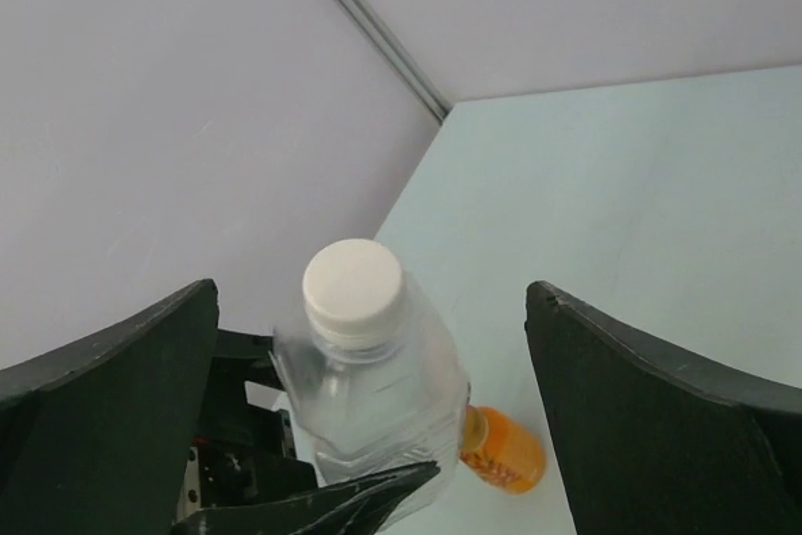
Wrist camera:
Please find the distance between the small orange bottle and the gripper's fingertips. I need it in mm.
394 mm
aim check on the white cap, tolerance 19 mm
no
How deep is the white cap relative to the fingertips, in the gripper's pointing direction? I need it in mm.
31 mm
